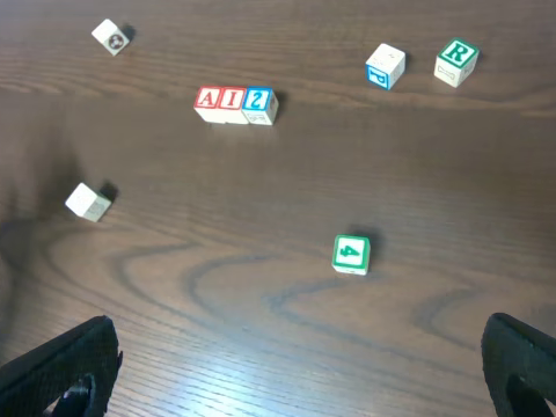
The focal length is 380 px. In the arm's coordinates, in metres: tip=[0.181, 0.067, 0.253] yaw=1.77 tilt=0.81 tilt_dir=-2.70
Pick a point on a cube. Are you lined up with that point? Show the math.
Cube: pixel (350, 261)
Where the gripper would land if lowered vertically: (368, 345)
Gap right in the picture ≈ -0.009 m
Gap up in the picture ≈ 0.070 m
Picture right, in the arm's axes = (cos(yaw), sin(yaw)) = (cos(1.77), sin(1.77)) = (-0.198, 0.980)
Picture up, in the arm's axes = (-sin(yaw), cos(yaw)) = (-0.980, -0.198)
Move = gap right · picture right + gap up · picture up = -0.009 · (-0.198, 0.980) + 0.070 · (-0.980, -0.198) = (-0.067, -0.023) m
Target = tip + move = (0.181, 0.067) + (-0.067, -0.023) = (0.114, 0.044) m
Distance to move = √((-0.067)² + (-0.023)²) = 0.071 m
Lined up (within 0.02 m)? 0.071 ≥ 0.02, so no
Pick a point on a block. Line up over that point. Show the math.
Block: pixel (455, 58)
Where the gripper would land if lowered vertically: (368, 345)
Gap right in the picture ≈ 0.106 m
Gap up in the picture ≈ 0.269 m
Picture right, in the arm's axes = (cos(yaw), sin(yaw)) = (cos(1.77), sin(1.77)) = (-0.198, 0.980)
Picture up, in the arm's axes = (-sin(yaw), cos(yaw)) = (-0.980, -0.198)
Move = gap right · picture right + gap up · picture up = 0.106 · (-0.198, 0.980) + 0.269 · (-0.980, -0.198) = (-0.285, 0.051) m
Target = tip + move = (0.181, 0.067) + (-0.285, 0.051) = (-0.104, 0.118) m
Distance to move = √((-0.285)² + 0.051²) = 0.290 m
Lined up to begin with (within 0.02 m)? 0.290 ≥ 0.02, so no
